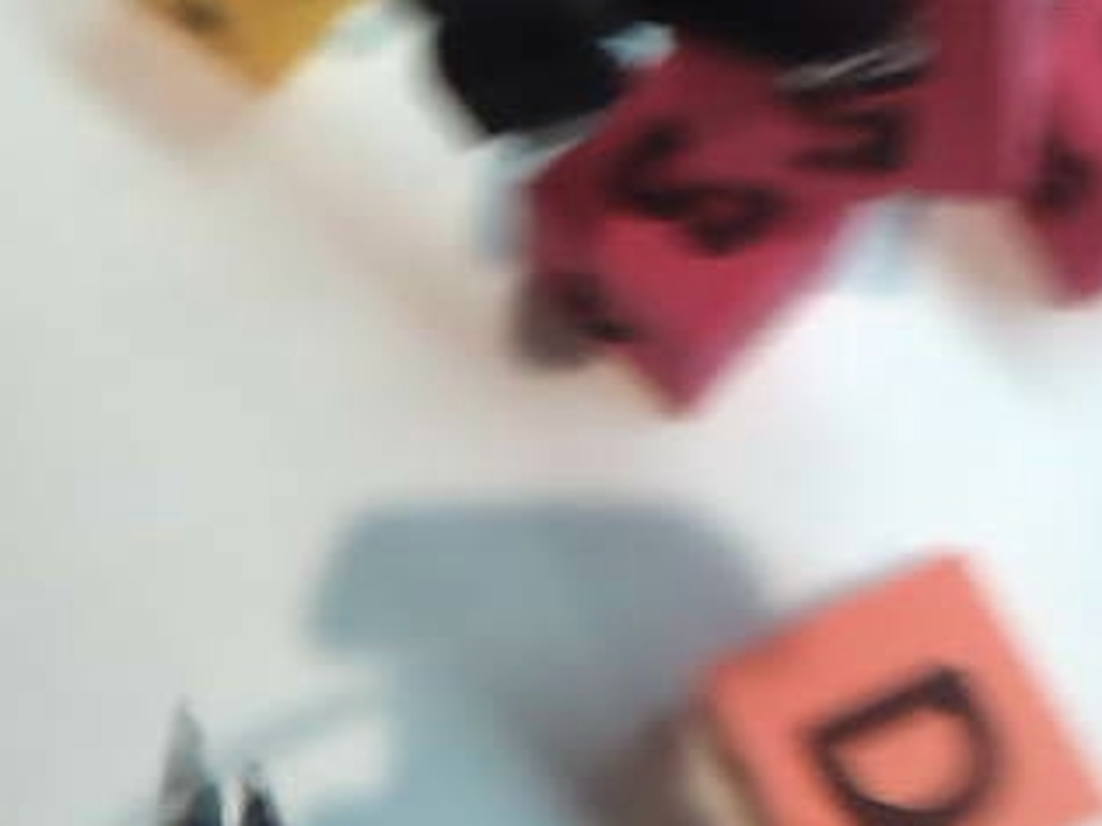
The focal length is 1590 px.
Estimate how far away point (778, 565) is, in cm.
33.3
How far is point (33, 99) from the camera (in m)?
0.396
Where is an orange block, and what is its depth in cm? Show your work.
Location: (886, 733)
Endpoints: (747, 821), (1034, 676)
Size in pixels = √((1034 − 747)² + (821 − 676)²) = 322 px
Real size ≈ 5.5 cm
Distance from the camera = focal length × real size ÷ size in pixels = 1590 × 5.5 ÷ 322 = 27.2 cm
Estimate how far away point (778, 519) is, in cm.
33.6
